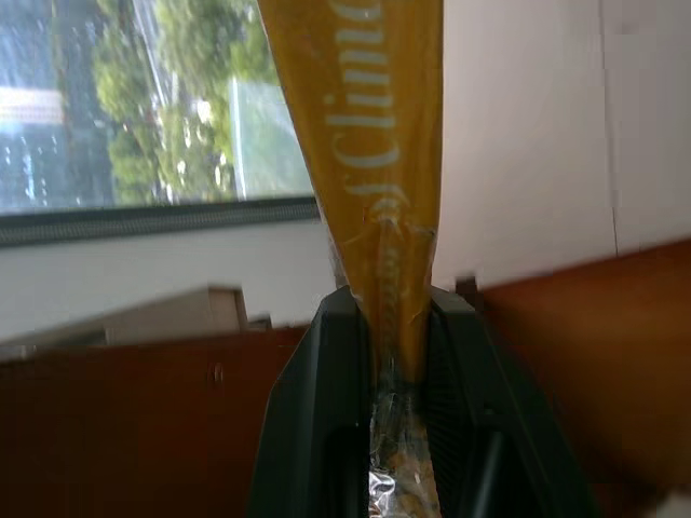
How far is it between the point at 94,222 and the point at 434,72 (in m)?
0.940

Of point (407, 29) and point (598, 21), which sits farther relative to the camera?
point (598, 21)

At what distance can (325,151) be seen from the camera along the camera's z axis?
0.227ft

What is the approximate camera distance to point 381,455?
0.274 ft

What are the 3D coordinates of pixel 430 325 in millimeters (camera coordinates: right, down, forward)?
(15, 12, 78)

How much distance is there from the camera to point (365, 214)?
71 millimetres

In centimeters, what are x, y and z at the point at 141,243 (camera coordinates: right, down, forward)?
(-41.4, -3.6, 85.9)

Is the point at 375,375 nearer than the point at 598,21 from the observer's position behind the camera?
Yes

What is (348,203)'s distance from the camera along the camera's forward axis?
71 millimetres

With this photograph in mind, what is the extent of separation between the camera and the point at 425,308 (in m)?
0.077

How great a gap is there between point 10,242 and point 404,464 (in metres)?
1.004

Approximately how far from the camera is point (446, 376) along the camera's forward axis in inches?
2.69

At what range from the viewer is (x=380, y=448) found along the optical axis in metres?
0.083

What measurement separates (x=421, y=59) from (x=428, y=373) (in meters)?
0.055

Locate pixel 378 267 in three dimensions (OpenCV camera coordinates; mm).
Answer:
(6, 1, 74)

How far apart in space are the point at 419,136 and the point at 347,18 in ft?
0.071

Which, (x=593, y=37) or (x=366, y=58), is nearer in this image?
(x=366, y=58)

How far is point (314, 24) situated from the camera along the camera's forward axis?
0.216 ft

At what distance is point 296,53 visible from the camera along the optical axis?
6.6cm

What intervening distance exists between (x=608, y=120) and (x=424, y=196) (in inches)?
11.01

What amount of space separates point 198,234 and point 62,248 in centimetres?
26.6
